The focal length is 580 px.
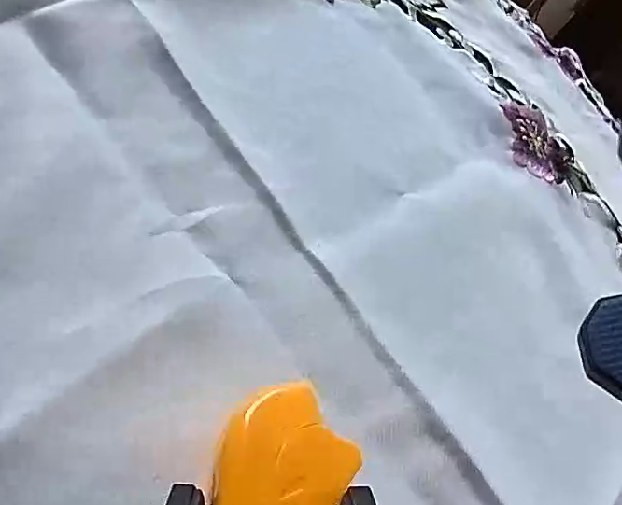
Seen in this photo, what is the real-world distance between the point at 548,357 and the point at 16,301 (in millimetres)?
192

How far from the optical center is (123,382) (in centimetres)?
13.4

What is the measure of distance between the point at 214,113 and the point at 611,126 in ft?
1.218

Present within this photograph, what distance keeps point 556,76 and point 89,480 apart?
438mm

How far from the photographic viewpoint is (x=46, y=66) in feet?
0.599

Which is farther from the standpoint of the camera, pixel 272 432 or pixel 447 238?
pixel 447 238

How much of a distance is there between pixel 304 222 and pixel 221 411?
2.95 inches

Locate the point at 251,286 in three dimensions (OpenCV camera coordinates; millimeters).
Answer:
(-17, 10, 169)

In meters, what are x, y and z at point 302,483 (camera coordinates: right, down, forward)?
(-0.001, 0.048, 0.114)

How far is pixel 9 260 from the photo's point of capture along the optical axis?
0.452ft

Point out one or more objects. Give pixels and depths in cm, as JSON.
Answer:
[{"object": "white embroidered tablecloth", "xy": [49, 219], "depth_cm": 15.1}]

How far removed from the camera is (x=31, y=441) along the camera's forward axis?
0.115 metres

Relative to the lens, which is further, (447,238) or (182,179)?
(447,238)

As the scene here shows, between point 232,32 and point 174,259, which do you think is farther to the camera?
point 232,32

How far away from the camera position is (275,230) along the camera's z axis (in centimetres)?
18.5

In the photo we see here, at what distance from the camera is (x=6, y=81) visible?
0.171 metres

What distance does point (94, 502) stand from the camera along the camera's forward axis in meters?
0.113

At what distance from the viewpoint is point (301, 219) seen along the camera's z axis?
0.631 feet
